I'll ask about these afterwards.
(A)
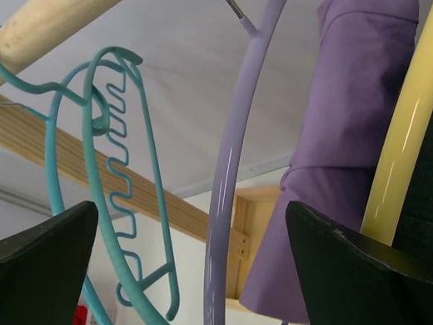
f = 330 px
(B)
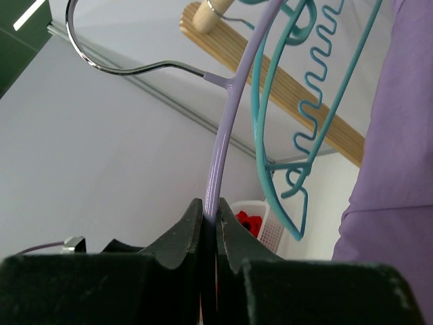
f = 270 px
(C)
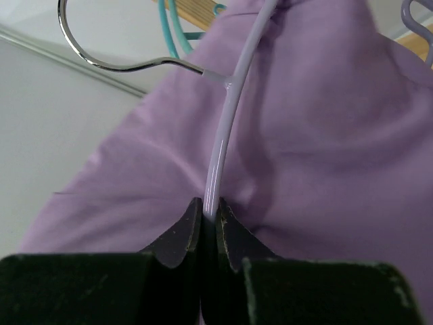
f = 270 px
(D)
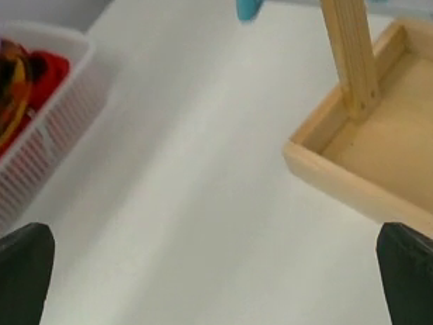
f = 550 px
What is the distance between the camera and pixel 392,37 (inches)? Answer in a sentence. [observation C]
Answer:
Its depth is about 23.9 inches.
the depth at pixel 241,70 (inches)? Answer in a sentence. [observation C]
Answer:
Its depth is about 4.8 inches.
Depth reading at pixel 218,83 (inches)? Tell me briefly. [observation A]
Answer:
Approximately 21.8 inches.
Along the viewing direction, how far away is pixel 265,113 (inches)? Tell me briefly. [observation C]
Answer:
Close to 5.9 inches.
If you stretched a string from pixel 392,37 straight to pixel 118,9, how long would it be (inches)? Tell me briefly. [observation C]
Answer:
Roughly 26.6 inches.
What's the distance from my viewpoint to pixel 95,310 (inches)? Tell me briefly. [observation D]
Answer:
About 25.6 inches.
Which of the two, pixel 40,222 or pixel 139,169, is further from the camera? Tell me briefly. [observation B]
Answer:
Looks like pixel 139,169.
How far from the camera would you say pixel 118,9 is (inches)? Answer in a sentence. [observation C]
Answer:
I'd estimate 26.9 inches.
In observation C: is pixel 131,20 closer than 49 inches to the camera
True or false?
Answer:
true
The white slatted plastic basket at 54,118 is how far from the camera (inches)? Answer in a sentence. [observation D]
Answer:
It's 29.8 inches away.
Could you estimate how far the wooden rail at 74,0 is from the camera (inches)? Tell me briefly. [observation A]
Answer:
Roughly 6.2 inches.
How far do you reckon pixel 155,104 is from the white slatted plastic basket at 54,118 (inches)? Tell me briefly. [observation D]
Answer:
roughly 5.8 inches
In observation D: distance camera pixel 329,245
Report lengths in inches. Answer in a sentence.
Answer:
I'd estimate 23.3 inches.
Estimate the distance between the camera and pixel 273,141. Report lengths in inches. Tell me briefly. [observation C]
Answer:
Close to 5.9 inches.
